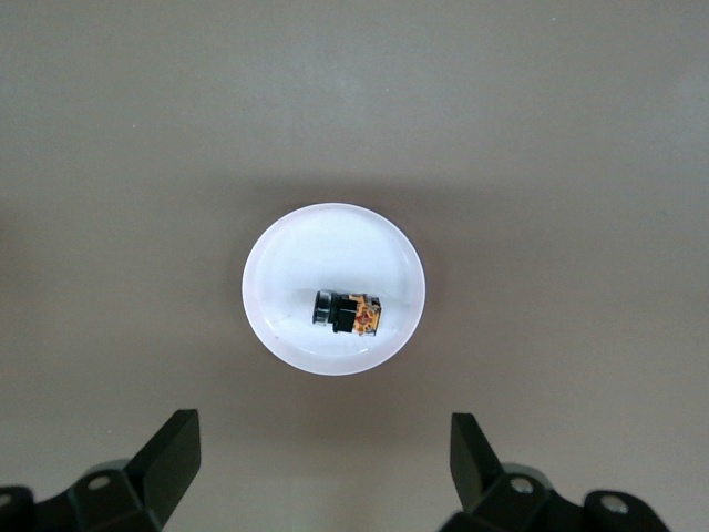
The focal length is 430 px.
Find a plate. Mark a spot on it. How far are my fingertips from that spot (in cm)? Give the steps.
Where the fingertips would meet: at (328, 424), depth ≈ 16.4 cm
Plate: at (343, 248), depth ≈ 44.1 cm
Ahead = object depth - fingertip depth = 44.1 - 16.4 = 27.7 cm
Right of the fingertips ≈ -0.3 cm
Down from the fingertips ≈ -7.9 cm
Distance = √(ahead² + right² + down²) = √(27.7² + (-0.3)² + (-7.9)²) = 28.8 cm
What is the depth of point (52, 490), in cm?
52.0
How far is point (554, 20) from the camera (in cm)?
38.5
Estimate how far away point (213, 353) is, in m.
0.473
